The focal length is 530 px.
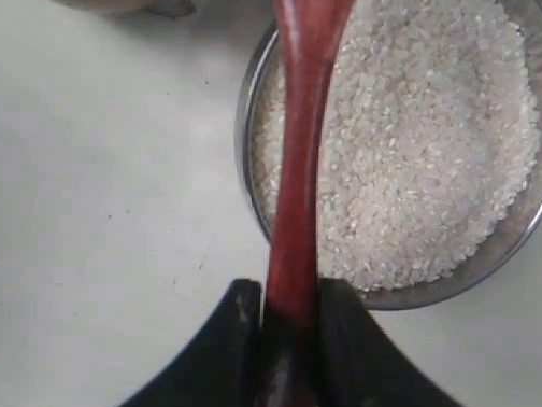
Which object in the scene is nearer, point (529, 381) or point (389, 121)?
point (389, 121)

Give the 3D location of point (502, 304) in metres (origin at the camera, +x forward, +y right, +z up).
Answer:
(0.314, 0.138, -0.060)

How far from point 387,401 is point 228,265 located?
0.191 metres

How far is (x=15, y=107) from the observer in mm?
216

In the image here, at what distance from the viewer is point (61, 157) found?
0.226 metres

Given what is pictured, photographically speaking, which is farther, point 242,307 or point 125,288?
point 125,288

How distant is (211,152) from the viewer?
242mm

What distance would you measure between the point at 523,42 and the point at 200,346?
0.610 ft

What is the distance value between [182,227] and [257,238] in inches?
1.45

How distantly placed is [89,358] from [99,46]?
14.1cm

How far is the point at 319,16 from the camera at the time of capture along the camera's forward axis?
100 mm

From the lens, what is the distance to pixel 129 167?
23.4 centimetres

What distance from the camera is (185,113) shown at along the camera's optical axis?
233mm

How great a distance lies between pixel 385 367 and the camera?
8.2cm

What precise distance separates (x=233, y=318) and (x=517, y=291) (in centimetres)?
26.8

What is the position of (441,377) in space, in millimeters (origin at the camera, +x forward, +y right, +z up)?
(318, 101, -103)

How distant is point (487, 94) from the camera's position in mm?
211

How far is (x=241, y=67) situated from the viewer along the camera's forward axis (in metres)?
0.233

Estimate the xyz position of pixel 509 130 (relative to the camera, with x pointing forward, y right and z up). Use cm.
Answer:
(21.8, 10.0, 3.0)

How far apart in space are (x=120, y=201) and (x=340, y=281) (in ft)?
0.481

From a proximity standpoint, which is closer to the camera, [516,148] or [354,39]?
[354,39]

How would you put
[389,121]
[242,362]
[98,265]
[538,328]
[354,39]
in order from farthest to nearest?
[538,328] > [98,265] > [389,121] > [354,39] > [242,362]

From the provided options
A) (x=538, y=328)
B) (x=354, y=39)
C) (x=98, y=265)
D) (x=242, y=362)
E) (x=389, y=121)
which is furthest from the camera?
(x=538, y=328)
